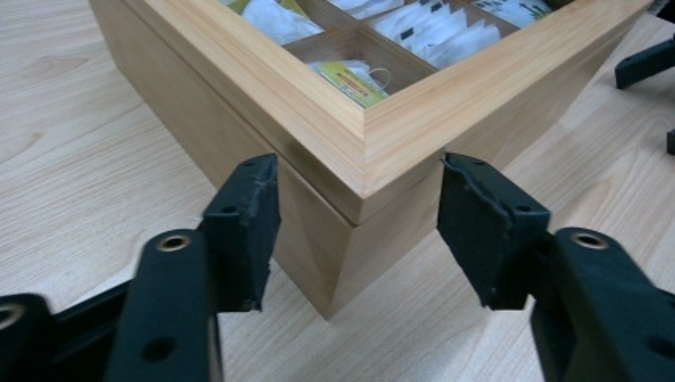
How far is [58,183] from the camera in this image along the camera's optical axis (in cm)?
17.5

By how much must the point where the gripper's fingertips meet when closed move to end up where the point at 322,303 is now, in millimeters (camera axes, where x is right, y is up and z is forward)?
(-16, -43, 28)

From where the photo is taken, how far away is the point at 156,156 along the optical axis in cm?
19.3

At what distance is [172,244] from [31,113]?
20.5 cm

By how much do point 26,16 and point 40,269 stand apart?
0.773ft

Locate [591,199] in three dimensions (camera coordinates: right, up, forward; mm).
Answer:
(156, -5, 211)

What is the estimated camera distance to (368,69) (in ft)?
0.526

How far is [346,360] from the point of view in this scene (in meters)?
0.139

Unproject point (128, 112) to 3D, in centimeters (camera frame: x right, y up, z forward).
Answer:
(-13.0, 4.9, 21.3)

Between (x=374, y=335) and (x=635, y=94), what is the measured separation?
31.9 cm

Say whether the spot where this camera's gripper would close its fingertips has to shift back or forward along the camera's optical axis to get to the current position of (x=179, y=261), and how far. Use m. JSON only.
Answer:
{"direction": "back", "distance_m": 0.046}

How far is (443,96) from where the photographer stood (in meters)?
0.112

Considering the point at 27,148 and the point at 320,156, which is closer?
the point at 320,156

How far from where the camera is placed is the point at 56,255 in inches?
5.97

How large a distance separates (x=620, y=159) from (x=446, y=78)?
20.1cm

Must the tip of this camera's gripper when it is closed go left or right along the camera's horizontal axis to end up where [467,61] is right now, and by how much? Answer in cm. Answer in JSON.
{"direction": "right", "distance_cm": 3.7}

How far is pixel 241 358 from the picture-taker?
135 mm

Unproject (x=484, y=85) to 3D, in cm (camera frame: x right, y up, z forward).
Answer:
(5.1, 3.7, 11.9)

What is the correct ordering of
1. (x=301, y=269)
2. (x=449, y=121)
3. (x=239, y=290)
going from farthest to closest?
(x=301, y=269) > (x=449, y=121) > (x=239, y=290)

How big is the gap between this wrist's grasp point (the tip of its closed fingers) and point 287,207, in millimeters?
28

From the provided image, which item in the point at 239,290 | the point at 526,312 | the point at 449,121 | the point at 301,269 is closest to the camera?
the point at 239,290

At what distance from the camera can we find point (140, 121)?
209 millimetres

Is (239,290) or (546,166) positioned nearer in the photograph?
(239,290)

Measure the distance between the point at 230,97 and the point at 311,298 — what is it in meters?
0.087

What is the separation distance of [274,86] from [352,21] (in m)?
0.081

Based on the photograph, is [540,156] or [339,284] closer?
[339,284]

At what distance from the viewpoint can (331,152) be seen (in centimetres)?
9.2
